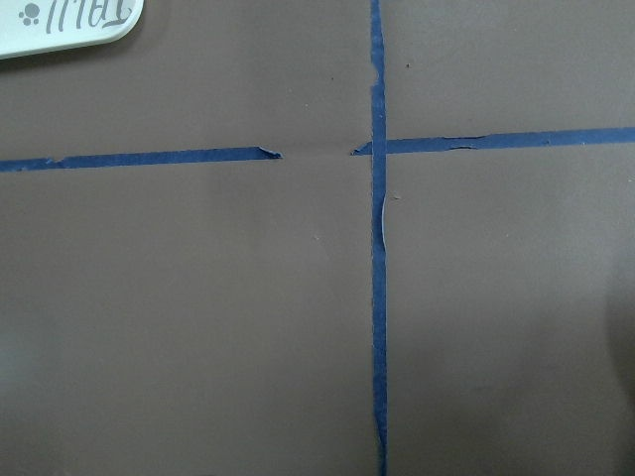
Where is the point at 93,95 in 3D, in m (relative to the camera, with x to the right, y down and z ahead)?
(-0.184, -0.115, 0.374)

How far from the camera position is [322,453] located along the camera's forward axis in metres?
0.336

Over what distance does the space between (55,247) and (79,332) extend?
73 mm

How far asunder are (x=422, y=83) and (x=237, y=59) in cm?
14.1

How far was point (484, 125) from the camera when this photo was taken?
318mm

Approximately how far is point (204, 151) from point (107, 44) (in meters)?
0.124

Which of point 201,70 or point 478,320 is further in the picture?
point 201,70

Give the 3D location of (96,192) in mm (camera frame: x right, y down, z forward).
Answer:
(-180, -35, 372)

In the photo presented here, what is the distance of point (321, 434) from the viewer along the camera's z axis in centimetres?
33.6

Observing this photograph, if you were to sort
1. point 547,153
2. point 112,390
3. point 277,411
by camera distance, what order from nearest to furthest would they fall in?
1. point 547,153
2. point 277,411
3. point 112,390

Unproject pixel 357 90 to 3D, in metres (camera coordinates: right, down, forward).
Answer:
(0.028, -0.106, 0.335)

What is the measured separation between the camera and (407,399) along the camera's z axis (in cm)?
32.5

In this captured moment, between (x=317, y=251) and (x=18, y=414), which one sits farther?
(x=18, y=414)

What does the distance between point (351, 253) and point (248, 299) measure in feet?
0.283

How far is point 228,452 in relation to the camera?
1.145 feet

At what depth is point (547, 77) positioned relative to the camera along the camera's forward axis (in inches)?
12.25

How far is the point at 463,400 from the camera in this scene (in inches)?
12.52

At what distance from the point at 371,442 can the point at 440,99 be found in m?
0.250

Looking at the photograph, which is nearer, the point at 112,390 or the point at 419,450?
the point at 419,450

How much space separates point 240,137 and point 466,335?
22.0 cm

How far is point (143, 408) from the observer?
1.189 ft

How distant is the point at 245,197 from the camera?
350 millimetres

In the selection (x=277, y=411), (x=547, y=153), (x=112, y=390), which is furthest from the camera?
(x=112, y=390)
